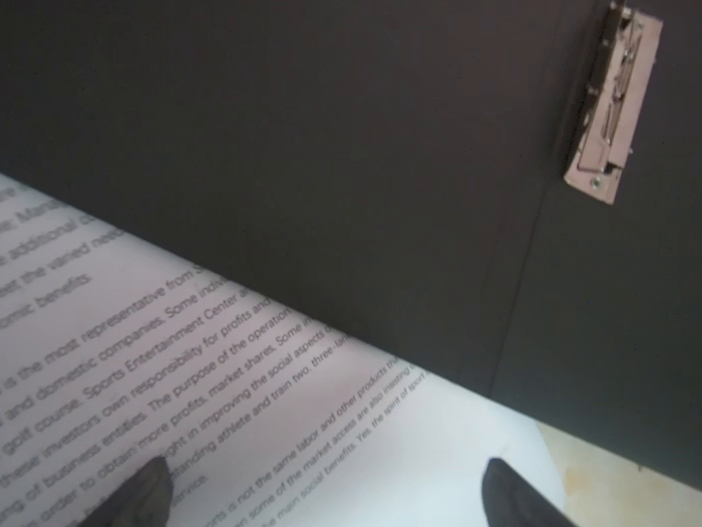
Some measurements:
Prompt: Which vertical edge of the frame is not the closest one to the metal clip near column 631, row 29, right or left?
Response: left

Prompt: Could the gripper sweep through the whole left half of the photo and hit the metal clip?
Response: no

